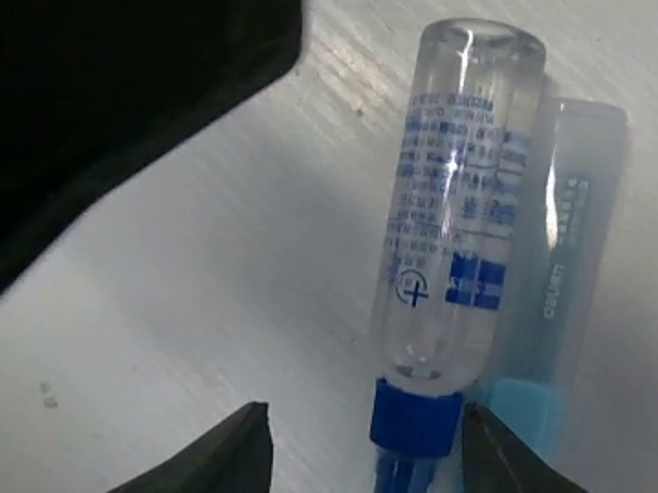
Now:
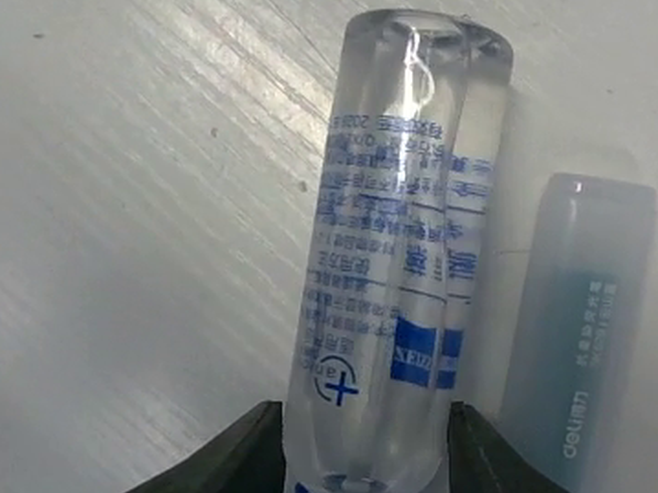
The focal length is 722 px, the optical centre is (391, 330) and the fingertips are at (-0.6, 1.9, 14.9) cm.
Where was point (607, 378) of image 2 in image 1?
[582, 257]
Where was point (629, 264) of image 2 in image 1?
[602, 168]
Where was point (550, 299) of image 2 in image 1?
[540, 199]
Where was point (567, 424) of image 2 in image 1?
[546, 290]
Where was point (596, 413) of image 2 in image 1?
[573, 284]
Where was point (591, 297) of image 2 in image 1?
[568, 191]
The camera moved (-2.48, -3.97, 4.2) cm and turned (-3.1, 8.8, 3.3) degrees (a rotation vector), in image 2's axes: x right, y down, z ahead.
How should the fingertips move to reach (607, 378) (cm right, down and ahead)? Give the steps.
Same point in image 1: (582, 257)
Lens distortion: small
With the camera's turn undone = (582, 257) rotated by (3.1, -8.8, -3.3) degrees = (463, 212)
Parallax in y = 212 - 378 = -166 px
Pixels from centre = 212 - 330 = -118 px
Depth = (focal length * move down - pixels from centre * move ahead) / parallax = (722 * (-3.97) - (-118) * 4.2) / (-166) = (-2866.34 - (-495.6)) / (-166) = -2370.74 / (-166) = 14.3 cm
Right of the camera = (x - centre x) * depth / focal length = (607 - 391) * 14.3 / 722 = 4.3 cm
Down from the camera = (y - centre y) * depth / focal length = (378 - 330) * 14.3 / 722 = 1.0 cm
From the fingertips = (right, down, depth) - fingertips = (4.3, 1.0, 14.3) - (-0.6, 1.9, 14.9) = (4.9, -0.9, -0.6) cm
Is that point where the fingertips would close? maybe
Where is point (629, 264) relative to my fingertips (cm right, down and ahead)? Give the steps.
Same point in image 1: (602, 168)
Lens distortion: small
With the camera's turn undone = (602, 168) rotated by (3.1, -8.8, -3.3) degrees = (478, 124)
Parallax in x = 478 - 629 = -151 px
Pixels from centre = 478 - 391 = 87 px
Depth = (focal length * move right - pixels from centre * move ahead) / parallax = (722 * (-2.48) - 87 * 4.2) / (-151) = (-1790.56 - 365.4) / (-151) = -2155.96 / (-151) = 14.3 cm
Right of the camera = (x - centre x) * depth / focal length = (629 - 391) * 14.3 / 722 = 4.7 cm
Down from the camera = (y - centre y) * depth / focal length = (264 - 330) * 14.3 / 722 = -1.3 cm
From the fingertips = (right, down, depth) - fingertips = (4.7, -1.3, 14.3) - (-0.6, 1.9, 14.9) = (5.3, -3.2, -0.6) cm
Is that point where the fingertips would close? no
